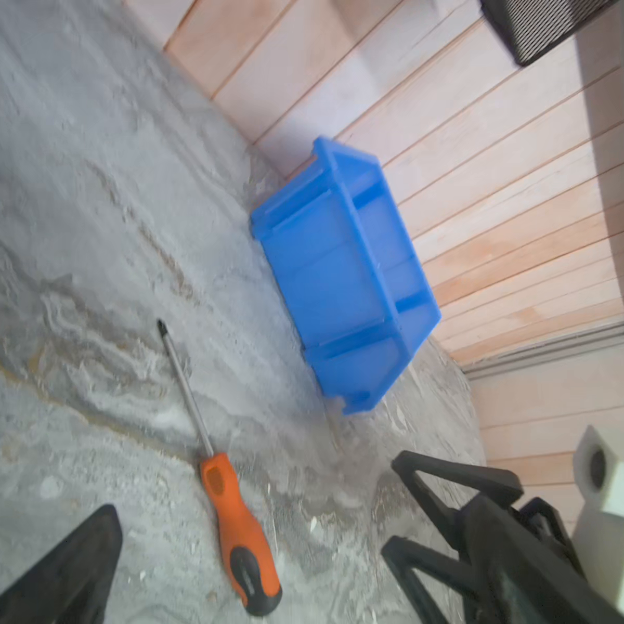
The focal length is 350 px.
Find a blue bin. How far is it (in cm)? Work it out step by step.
Location: (329, 230)
Edge pixels: (304, 171), (393, 382)
Span in pixels = sqrt((393 - 304)^2 + (382 - 171)^2) = 229 px
Actual span ≈ 19.9 cm
Depth = focal length * actual span / span in pixels = 350 * 19.9 / 229 = 30.4 cm
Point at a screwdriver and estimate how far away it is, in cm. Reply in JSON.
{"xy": [246, 553], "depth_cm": 22.1}
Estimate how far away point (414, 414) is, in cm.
55.3
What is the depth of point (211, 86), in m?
0.411
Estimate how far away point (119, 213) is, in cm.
25.6
